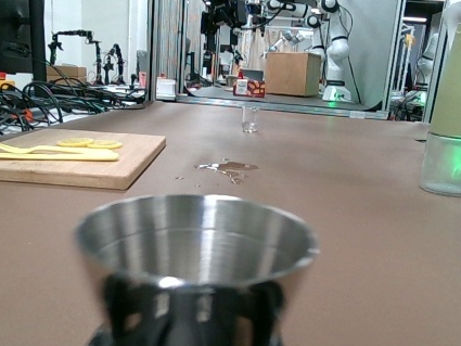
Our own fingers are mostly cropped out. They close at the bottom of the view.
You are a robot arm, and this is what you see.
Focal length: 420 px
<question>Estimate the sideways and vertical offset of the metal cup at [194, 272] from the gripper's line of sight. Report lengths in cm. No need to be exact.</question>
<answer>0 cm to the right; 3 cm up</answer>
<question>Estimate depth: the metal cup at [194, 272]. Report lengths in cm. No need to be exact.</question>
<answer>15 cm</answer>
